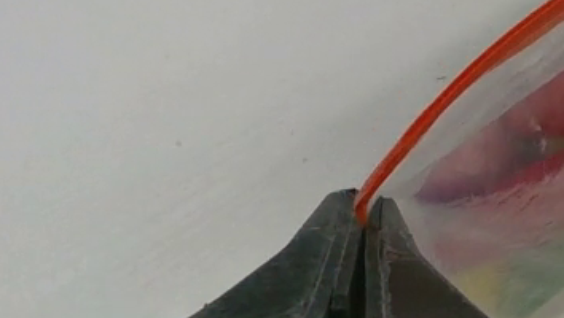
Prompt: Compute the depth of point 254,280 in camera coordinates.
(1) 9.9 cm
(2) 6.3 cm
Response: 1

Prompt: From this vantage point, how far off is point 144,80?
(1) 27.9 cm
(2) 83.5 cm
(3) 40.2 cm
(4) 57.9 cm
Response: 3

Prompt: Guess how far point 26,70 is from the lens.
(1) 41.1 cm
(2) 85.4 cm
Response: 1

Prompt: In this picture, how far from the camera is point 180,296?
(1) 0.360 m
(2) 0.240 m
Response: 1

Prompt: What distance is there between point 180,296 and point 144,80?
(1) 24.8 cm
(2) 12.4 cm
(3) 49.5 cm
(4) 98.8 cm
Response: 2

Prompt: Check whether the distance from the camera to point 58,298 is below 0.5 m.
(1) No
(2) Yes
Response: 2

